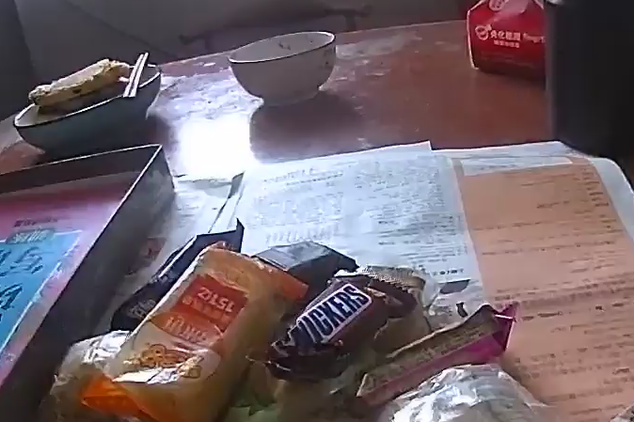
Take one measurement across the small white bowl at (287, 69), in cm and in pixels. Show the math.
Real size ≈ 10.3 cm
Edges: (236, 78), (335, 59)
Apparent size = √((335 - 236)² + (78 - 59)²) = 101 px
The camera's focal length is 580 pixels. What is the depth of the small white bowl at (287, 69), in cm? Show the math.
Distance = focal length × real size / apparent size = 580 × 10.3 / 101 = 59.1 cm
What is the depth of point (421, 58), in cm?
66.6
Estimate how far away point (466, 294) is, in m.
0.294
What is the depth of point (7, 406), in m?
0.221
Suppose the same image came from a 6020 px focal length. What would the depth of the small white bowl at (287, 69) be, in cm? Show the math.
Distance = focal length × real size / apparent size = 6020 × 10.3 / 101 = 613.9 cm
